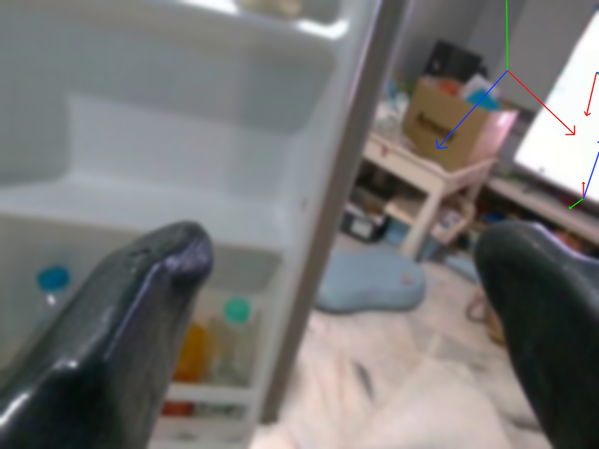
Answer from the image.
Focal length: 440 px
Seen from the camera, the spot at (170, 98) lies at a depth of 410 millimeters.
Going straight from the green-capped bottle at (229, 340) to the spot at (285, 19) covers 383 millimeters.
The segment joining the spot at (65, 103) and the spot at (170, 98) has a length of 98 millimeters.
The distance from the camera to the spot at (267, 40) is 380 millimeters.
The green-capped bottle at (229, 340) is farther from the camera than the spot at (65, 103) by 145 millimeters.
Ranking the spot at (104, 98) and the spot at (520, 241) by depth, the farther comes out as the spot at (104, 98).
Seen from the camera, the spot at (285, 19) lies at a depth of 336 millimeters.
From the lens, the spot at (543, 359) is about 76 millimeters away.
